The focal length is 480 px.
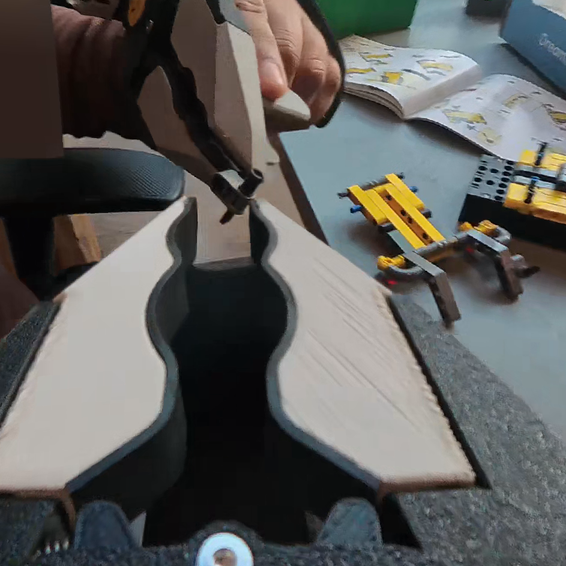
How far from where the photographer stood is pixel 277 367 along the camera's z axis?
84 millimetres

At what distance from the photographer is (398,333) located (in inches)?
3.61

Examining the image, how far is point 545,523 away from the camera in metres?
0.07

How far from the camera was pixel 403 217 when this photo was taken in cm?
34.6

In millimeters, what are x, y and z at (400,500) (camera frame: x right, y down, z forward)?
(14, 28, 66)

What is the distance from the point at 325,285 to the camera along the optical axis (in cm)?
10.2

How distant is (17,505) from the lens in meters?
0.06

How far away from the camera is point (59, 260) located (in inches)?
41.99

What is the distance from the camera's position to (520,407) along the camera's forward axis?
0.08m

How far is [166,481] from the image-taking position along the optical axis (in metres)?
0.07
